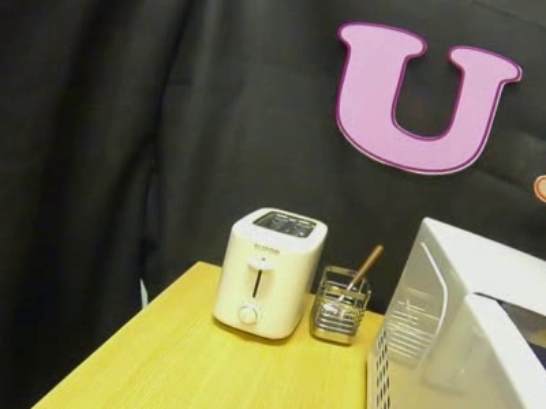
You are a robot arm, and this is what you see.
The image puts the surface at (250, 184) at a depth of 83 centimeters.
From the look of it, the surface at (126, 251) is 83 centimeters from the camera.
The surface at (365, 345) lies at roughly 63 centimeters from the camera.
